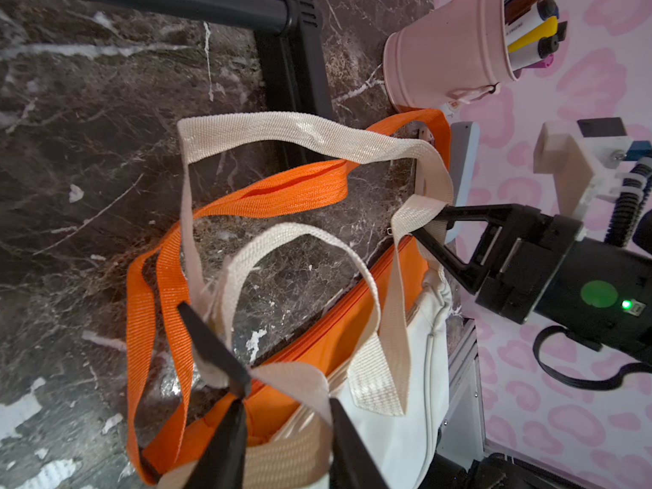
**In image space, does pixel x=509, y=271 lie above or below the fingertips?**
above

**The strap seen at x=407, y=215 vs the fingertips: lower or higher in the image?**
higher

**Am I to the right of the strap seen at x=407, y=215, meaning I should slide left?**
no

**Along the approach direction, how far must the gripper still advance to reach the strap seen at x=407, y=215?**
6.4 in

